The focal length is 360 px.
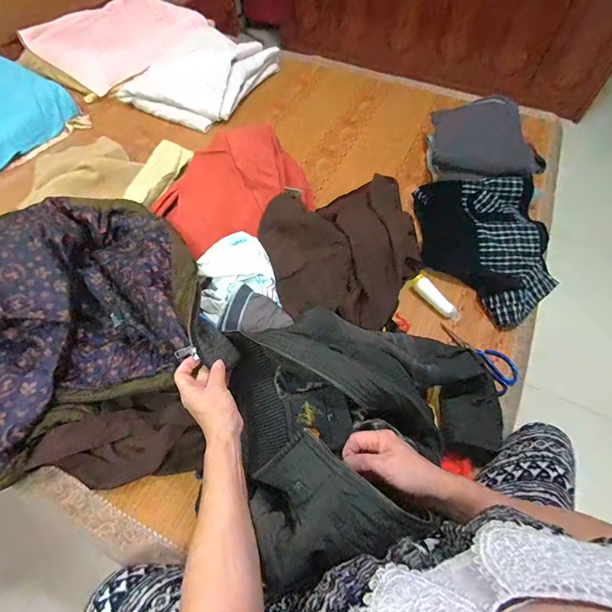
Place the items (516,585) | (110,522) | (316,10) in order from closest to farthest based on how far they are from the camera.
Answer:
1. (516,585)
2. (110,522)
3. (316,10)

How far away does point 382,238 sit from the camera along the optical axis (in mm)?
880

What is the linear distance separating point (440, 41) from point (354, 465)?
2430 mm

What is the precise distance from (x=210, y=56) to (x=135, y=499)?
4.423ft

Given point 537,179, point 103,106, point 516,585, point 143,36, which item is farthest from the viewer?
point 143,36

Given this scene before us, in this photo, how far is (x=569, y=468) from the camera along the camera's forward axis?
0.611 meters

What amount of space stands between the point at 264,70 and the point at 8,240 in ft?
3.865

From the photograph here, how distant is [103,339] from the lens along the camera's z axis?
2.442 feet

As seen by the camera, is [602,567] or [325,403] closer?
[602,567]

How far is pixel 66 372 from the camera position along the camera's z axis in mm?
674

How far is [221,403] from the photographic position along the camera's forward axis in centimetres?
48.5

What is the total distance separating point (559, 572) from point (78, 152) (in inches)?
50.83

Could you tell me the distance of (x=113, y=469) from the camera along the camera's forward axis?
638 mm

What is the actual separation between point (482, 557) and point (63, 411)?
0.675 m

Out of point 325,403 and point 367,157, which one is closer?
point 325,403

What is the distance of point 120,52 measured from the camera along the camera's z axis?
139.9 centimetres

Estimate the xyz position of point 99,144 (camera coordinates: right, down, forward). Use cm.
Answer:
(-60.5, -47.4, 104.7)

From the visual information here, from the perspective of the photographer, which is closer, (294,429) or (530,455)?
(294,429)

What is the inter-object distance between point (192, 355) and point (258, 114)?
110.0 cm

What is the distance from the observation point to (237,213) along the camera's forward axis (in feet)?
2.797

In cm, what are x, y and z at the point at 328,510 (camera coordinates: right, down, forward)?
(2.4, 21.9, 38.4)

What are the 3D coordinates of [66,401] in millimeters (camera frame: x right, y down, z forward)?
(-431, 173, 643)

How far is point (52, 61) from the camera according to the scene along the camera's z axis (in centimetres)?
131.9
